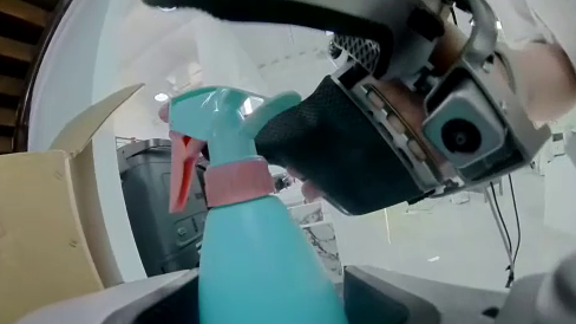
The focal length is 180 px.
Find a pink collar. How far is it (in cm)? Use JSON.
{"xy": [235, 181], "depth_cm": 7.3}
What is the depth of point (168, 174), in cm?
85.8
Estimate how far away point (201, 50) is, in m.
1.241
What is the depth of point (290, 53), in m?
2.506
